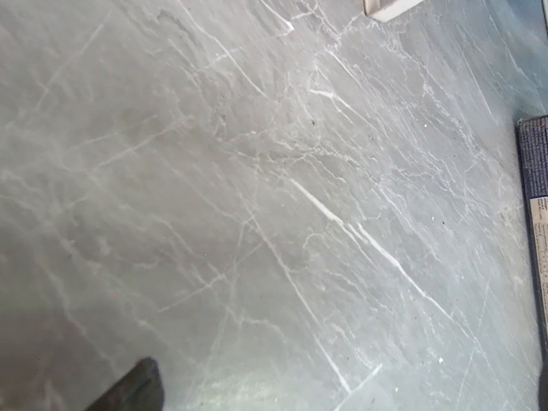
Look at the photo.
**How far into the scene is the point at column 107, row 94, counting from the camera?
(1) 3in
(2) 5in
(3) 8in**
2

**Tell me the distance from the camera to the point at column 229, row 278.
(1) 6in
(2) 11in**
1

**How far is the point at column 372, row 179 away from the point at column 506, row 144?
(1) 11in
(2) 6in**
2

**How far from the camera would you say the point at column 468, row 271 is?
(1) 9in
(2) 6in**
1

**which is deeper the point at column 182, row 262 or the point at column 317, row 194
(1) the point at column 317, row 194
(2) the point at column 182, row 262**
1

